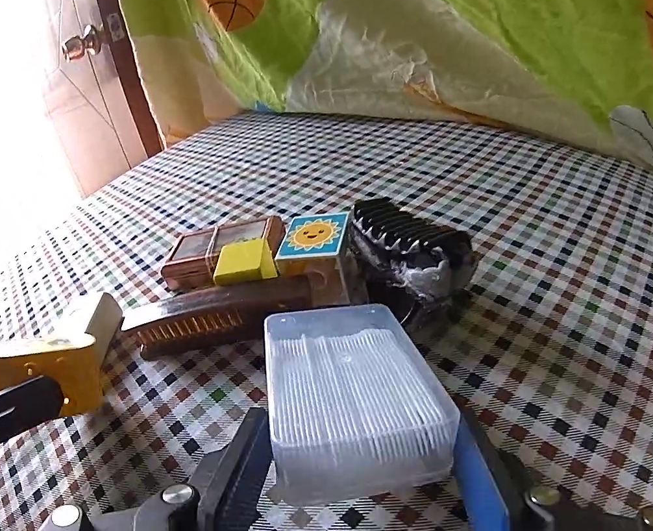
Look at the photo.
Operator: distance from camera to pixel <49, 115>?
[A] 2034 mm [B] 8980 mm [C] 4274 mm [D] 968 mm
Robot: [D]
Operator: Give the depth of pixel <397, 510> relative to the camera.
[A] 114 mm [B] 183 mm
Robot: [A]
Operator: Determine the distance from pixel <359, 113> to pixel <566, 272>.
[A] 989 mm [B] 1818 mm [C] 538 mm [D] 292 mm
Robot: [D]
